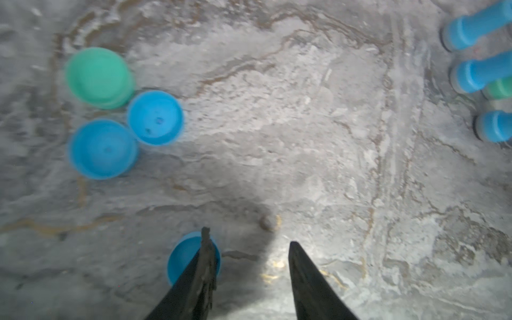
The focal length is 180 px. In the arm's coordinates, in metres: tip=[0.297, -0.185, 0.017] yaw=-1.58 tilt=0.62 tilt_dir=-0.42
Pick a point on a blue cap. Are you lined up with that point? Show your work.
Blue cap: pixel (183, 258)
Where the gripper would land, going straight down: (247, 244)
Error right in the picture ≈ -0.035 m
Error up in the picture ≈ -0.002 m
Picture right, in the arm's axes = (cos(yaw), sin(yaw)) = (cos(-1.58), sin(-1.58)) = (-0.009, -1.000)
Picture up, in the arm's axes = (-sin(yaw), cos(yaw)) = (1.000, -0.009)
Move = error right × picture right + error up × picture up = -0.035 × (-0.009, -1.000) + (-0.002) × (1.000, -0.009) = (-0.002, 0.035) m
New position = tip + move = (0.297, -0.185) + (-0.002, 0.035) = (0.295, -0.150) m
Distance to move = √((-0.002)² + 0.035²) = 0.035 m
Lined up (within 0.02 m)? 0.035 ≥ 0.02, so no
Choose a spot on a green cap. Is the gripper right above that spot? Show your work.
Green cap: pixel (99, 77)
Where the gripper would land, going straight down: (247, 244)
Error right in the picture ≈ -0.076 m
Error up in the picture ≈ 0.082 m
Picture right, in the arm's axes = (cos(yaw), sin(yaw)) = (cos(-1.58), sin(-1.58)) = (-0.009, -1.000)
Picture up, in the arm's axes = (-sin(yaw), cos(yaw)) = (1.000, -0.009)
Move = error right × picture right + error up × picture up = -0.076 × (-0.009, -1.000) + 0.082 × (1.000, -0.009) = (0.083, 0.075) m
New position = tip + move = (0.297, -0.185) + (0.083, 0.075) = (0.380, -0.110) m
Distance to move = √(0.083² + 0.075²) = 0.112 m
Lined up (within 0.02 m)? 0.112 ≥ 0.02, so no
